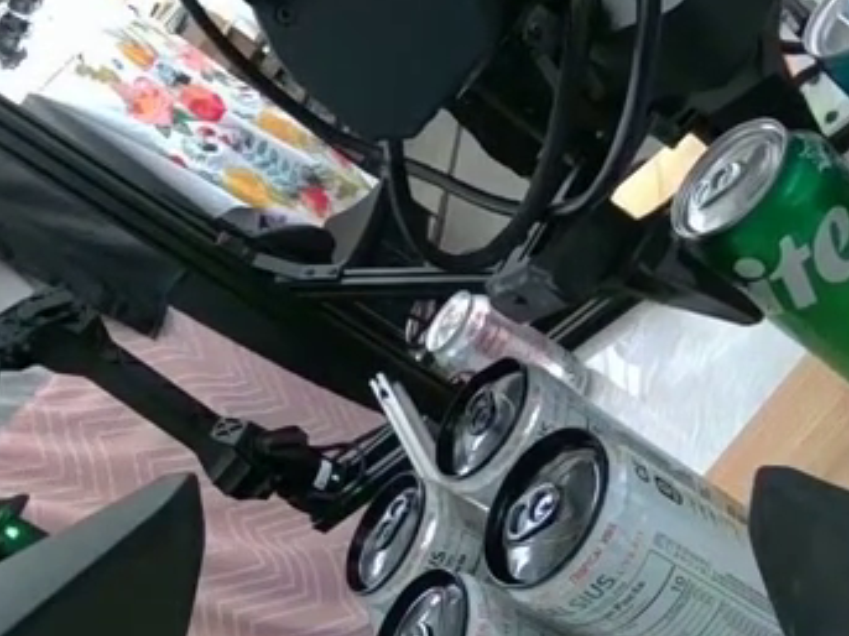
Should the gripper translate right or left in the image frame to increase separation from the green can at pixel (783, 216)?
Left.
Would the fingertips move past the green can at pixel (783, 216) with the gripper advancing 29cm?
Yes.
